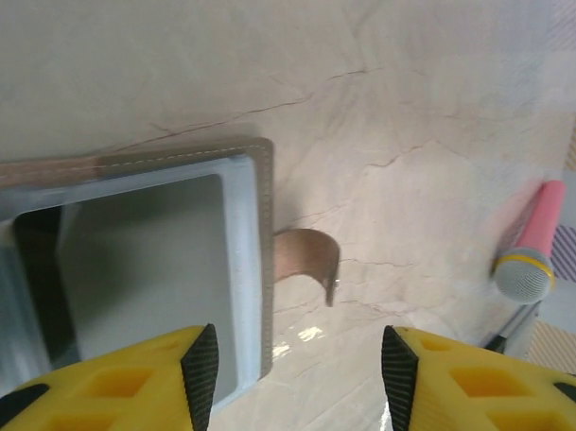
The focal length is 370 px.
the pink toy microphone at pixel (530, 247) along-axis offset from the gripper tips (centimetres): 24.7
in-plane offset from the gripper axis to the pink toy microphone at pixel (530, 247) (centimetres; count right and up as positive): [23.5, -12.9]
